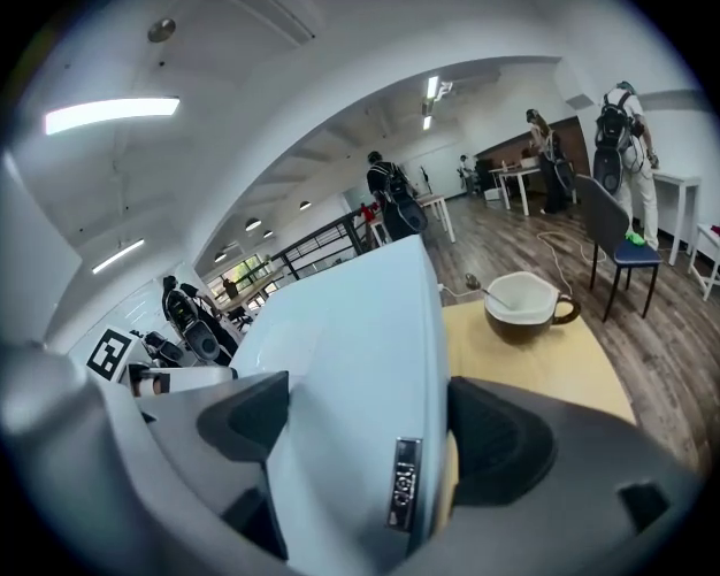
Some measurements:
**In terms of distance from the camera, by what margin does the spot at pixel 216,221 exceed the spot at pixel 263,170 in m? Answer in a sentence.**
From the camera, the spot at pixel 216,221 is more distant than the spot at pixel 263,170 by 0.75 meters.

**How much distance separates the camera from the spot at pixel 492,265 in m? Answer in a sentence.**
In this image, the depth of the spot at pixel 492,265 is roughly 1.55 meters.

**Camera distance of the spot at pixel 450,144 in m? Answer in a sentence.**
The spot at pixel 450,144 lies at roughly 4.68 meters from the camera.

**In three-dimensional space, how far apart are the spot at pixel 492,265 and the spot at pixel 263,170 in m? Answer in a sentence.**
In the real scene, the spot at pixel 492,265 and the spot at pixel 263,170 are separated by 3.23 meters, point to point.

